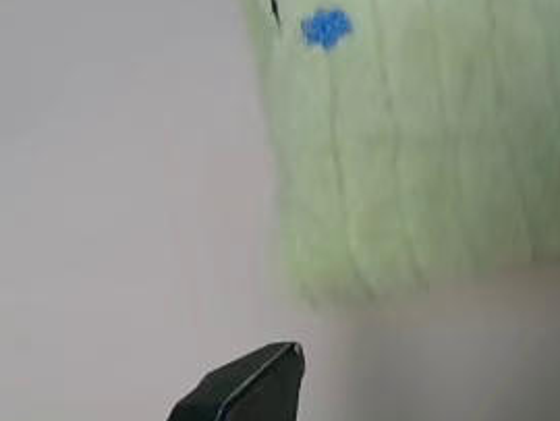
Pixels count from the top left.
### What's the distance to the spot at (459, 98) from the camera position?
0.201 m

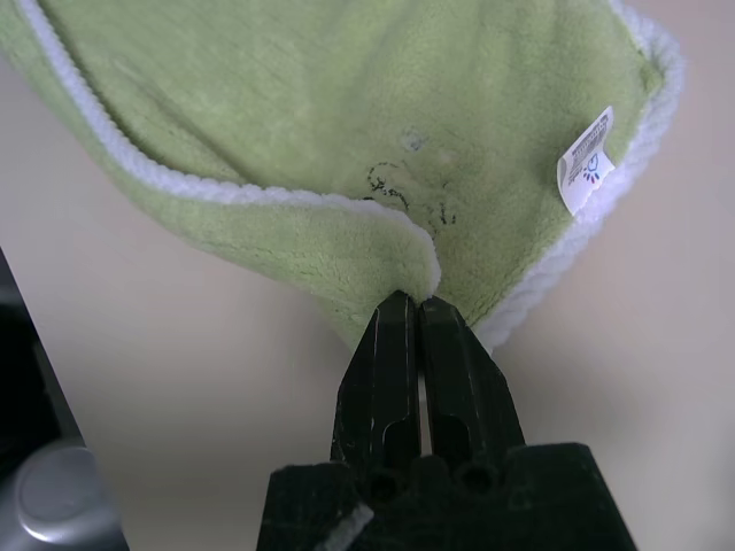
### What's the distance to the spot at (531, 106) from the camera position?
0.174 m

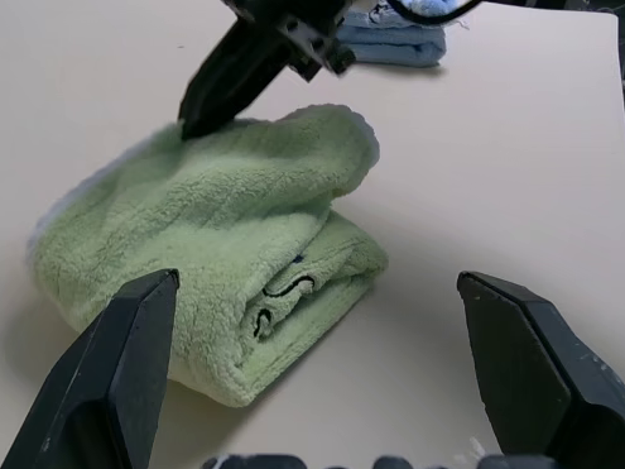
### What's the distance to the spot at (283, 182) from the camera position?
0.225 m

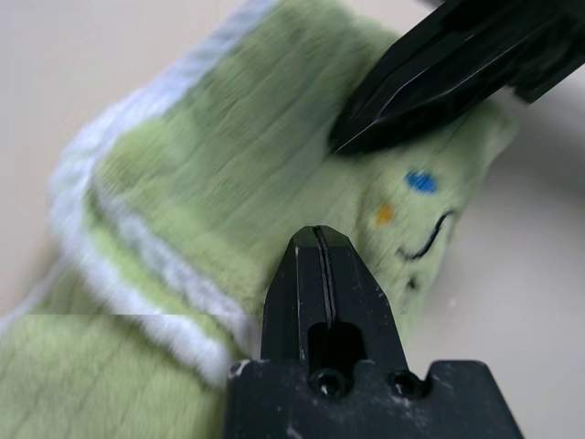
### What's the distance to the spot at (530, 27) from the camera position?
0.103 m

